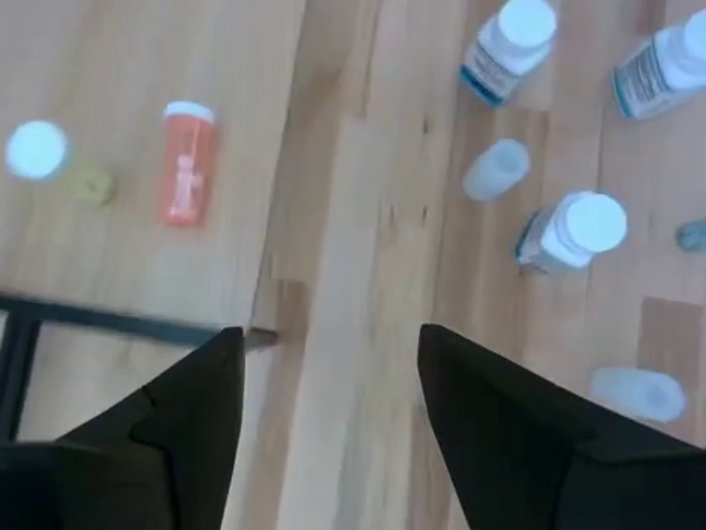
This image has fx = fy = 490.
Facing the lens head-on, would the small white-capped bottle near <675, 65> be off to your right or left?
=> Left.
Seen from the camera, is the motion right or left when the hand shifts sideways from where the white cap near <38, 139> is to where the orange-bodied bottle near <188, 118> is?
=> Right.
Considering only the small white-capped bottle near <675, 65> and the white cap near <38, 139>, is the white cap near <38, 139> in the background or the foreground?
=> The foreground.
Considering only the small white-capped bottle near <675, 65> and the white cap near <38, 139>, is the white cap near <38, 139> in the background or the foreground?
=> The foreground.
Does nudging the orange-bodied bottle near <188, 118> toward the left edge of the picture mean closing in on the white cap near <38, 139> sideways?
=> Yes.
Scanning the photo from its left edge to its right, does the centre come after or before the small white-capped bottle near <675, 65>?
=> Before.
